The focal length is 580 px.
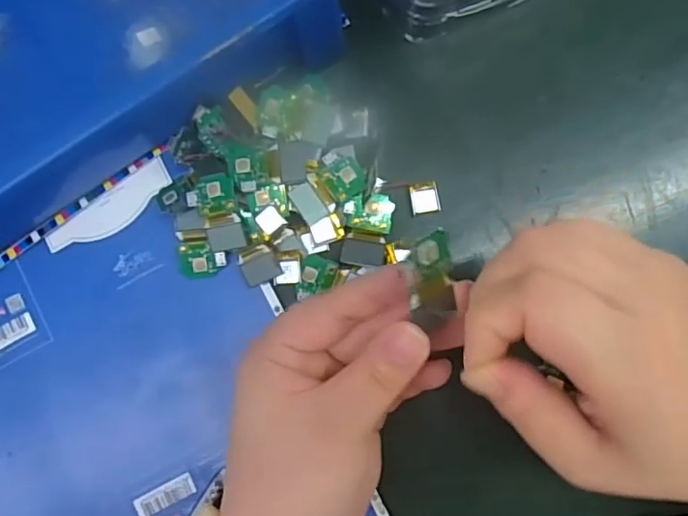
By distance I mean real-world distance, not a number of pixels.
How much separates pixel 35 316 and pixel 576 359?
0.897 feet

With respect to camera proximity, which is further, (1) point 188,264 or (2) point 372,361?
(1) point 188,264

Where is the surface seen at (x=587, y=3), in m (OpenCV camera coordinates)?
(0.132, -0.138, 0.313)

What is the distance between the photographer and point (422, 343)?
7.98 inches

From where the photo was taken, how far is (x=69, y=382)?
0.311 m

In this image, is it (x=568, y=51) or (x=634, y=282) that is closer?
(x=634, y=282)

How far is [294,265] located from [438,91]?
0.402 ft

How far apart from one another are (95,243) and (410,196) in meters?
0.173

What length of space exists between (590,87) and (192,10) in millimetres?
217

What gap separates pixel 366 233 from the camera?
0.300 m

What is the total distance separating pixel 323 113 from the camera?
0.308m

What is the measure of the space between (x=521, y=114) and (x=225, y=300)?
18.5 cm

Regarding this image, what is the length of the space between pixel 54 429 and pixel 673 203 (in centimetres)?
34.6

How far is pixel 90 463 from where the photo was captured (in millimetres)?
306

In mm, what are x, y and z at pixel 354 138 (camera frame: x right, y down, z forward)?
(5, -64, 308)

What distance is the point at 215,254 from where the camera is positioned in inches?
11.82

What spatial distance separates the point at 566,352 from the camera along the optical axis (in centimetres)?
17.9

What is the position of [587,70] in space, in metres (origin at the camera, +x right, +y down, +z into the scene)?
(0.130, -0.101, 0.310)

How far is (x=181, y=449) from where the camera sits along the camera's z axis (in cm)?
30.1

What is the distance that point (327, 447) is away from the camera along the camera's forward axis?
0.701 feet

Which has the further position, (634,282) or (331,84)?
(331,84)
